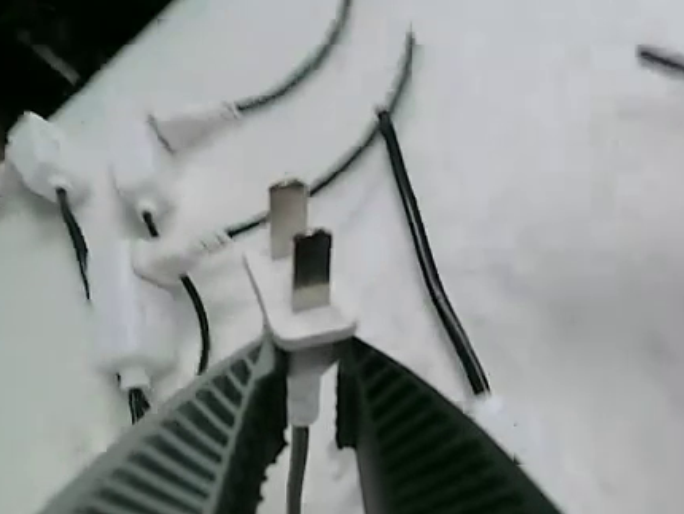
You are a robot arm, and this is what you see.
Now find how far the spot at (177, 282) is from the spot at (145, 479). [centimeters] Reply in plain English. The spot at (145, 479) and the spot at (177, 282) sit about 20.4cm from each other.
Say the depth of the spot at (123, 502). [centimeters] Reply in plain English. The spot at (123, 502) lies at roughly 9.4cm from the camera.
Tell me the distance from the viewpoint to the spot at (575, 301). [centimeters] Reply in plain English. Along the camera's viewing axis, the spot at (575, 301) is 22.0cm out.
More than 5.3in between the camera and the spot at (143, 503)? no
